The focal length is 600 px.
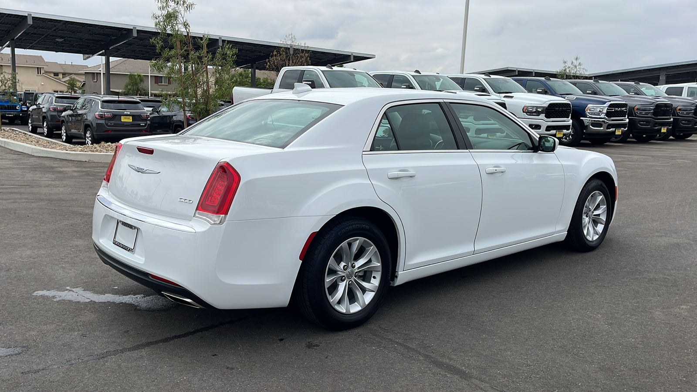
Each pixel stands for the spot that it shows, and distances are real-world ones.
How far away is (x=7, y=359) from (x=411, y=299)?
8.72 feet

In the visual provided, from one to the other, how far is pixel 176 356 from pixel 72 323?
3.00 ft

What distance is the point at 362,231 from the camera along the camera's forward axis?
12.5 ft

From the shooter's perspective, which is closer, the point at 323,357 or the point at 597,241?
the point at 323,357

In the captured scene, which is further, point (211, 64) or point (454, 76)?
point (454, 76)

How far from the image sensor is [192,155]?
354 cm

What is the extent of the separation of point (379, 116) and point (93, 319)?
236 cm

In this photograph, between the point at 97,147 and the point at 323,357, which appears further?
the point at 97,147

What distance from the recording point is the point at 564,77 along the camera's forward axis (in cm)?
4284

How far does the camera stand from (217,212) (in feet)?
10.9

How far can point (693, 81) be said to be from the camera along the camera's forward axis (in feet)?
172

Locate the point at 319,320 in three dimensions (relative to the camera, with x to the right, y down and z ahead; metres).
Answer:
(-0.18, 0.78, 3.74)

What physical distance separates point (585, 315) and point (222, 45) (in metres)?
32.2

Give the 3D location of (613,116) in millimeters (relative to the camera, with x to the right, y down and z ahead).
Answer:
(7695, -2324, 17344)

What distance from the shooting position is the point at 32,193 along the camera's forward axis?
28.0 feet

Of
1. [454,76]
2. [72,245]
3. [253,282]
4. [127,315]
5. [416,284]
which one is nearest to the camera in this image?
[253,282]

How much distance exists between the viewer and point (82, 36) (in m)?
33.1

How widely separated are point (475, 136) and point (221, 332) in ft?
8.19

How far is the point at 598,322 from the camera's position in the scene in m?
4.07

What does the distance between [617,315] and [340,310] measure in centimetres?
200

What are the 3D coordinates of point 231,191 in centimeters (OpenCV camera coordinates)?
(-65, -2, 333)

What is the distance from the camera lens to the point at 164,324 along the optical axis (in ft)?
12.8

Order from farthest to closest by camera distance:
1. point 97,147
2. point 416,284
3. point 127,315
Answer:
point 97,147
point 416,284
point 127,315
